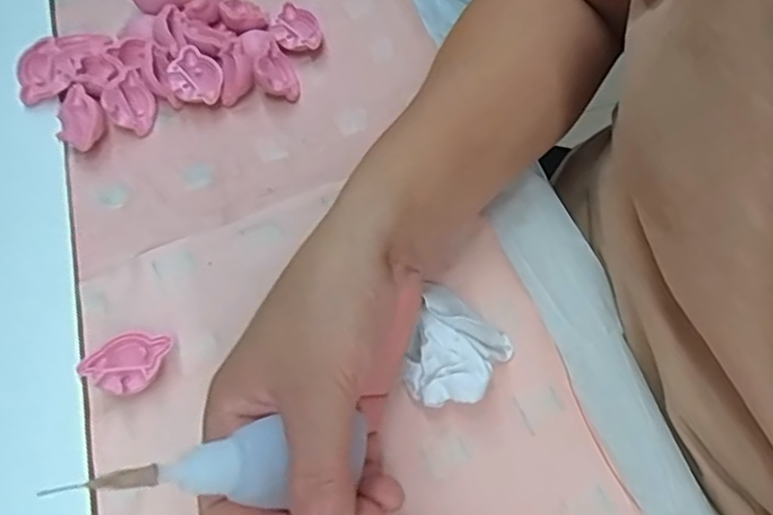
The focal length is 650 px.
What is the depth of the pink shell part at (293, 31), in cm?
39.8
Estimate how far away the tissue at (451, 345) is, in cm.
29.5
